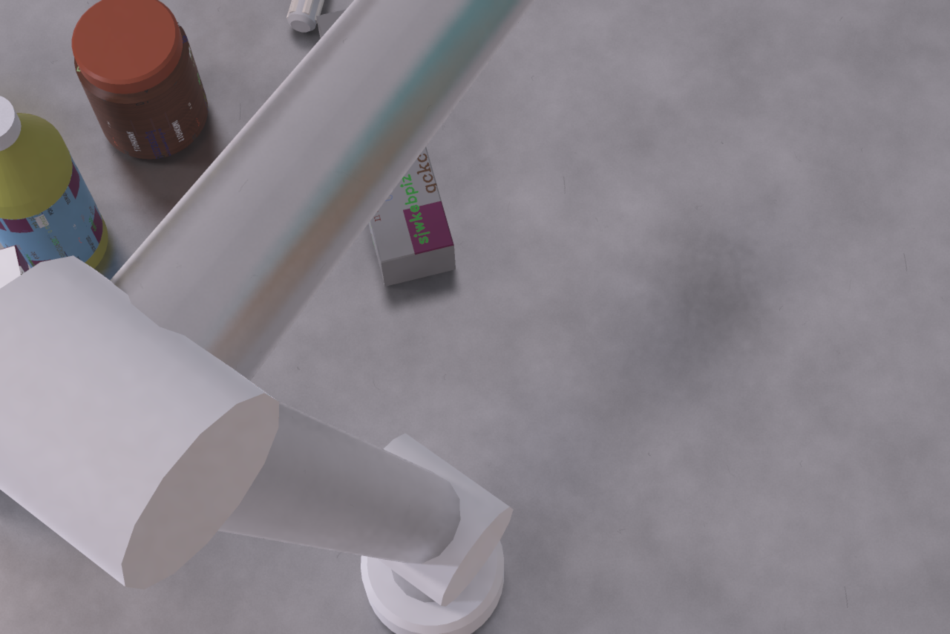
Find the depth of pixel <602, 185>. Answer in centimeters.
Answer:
104.4 cm
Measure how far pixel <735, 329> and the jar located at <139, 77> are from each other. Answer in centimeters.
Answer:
40.0 cm
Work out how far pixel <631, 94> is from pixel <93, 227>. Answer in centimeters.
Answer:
36.5 cm
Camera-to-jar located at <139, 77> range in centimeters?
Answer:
97.2 cm
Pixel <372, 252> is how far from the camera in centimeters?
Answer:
102.8 cm
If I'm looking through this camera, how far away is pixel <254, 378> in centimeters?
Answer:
99.4 cm
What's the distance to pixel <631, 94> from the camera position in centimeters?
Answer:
107.2 cm
